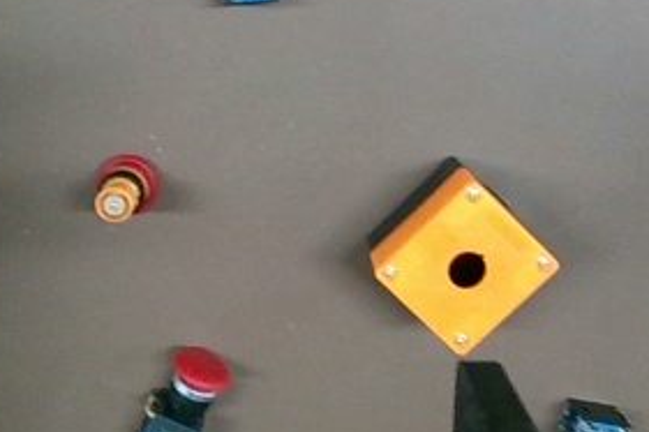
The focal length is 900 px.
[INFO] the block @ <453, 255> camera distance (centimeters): 49.3
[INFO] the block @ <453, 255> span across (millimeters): 85
